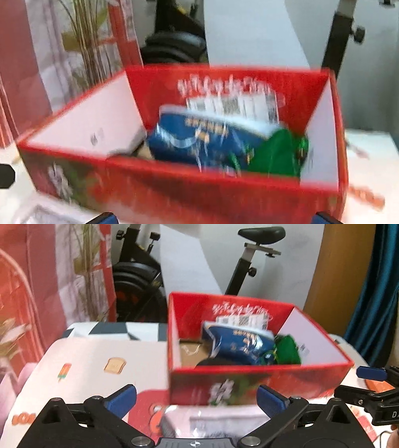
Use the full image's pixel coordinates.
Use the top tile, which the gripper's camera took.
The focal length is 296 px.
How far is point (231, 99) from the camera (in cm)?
39.9
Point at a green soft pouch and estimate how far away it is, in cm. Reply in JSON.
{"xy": [278, 153], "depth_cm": 29.7}
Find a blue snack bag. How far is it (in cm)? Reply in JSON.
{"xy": [197, 141], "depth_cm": 34.9}
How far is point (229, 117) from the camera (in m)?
0.391
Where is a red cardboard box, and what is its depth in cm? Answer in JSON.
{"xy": [189, 197], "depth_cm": 20.3}
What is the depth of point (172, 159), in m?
0.351
